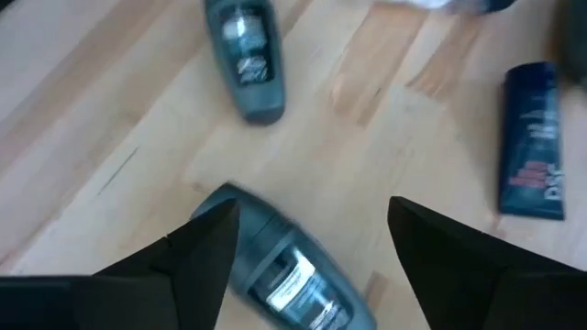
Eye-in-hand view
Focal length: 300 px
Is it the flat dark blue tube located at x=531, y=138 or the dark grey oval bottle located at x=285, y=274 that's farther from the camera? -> the flat dark blue tube
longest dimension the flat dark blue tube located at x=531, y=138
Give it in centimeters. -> 10.4 centimeters
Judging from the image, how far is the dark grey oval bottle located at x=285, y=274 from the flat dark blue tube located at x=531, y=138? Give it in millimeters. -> 181 millimeters
